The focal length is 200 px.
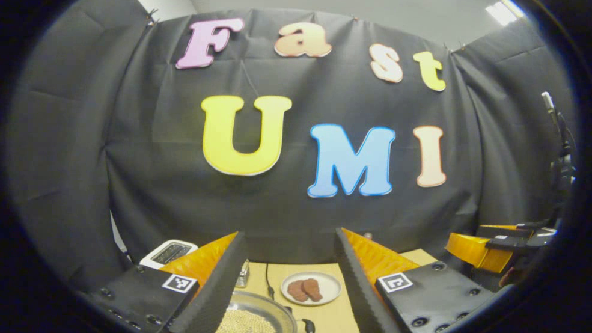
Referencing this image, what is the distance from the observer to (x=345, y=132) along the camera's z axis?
70.9 cm

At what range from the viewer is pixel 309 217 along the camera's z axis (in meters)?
0.724

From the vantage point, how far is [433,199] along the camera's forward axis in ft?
2.519

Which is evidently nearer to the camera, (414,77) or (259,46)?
(259,46)

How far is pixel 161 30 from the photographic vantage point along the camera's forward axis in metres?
0.563

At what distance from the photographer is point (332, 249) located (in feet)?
2.458

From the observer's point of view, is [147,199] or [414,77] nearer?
[147,199]

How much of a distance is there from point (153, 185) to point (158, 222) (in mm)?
196

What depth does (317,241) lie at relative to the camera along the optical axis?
2.425ft

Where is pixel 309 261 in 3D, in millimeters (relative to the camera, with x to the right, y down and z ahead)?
(64, 474, 748)

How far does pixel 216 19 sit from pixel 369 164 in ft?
3.475

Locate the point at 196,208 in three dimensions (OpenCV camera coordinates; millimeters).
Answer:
(-389, 198, 676)

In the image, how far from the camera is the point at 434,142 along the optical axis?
28.98 inches

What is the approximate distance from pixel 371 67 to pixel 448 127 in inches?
21.25

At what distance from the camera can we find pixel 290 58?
66.9 cm

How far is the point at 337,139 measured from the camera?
699 mm

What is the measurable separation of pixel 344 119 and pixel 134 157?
2.999ft

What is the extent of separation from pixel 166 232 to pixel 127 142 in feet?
1.620

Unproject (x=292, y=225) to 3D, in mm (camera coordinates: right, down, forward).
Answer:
(-10, 262, 721)

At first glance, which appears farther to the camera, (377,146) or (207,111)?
(377,146)

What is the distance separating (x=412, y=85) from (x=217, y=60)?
90.6cm
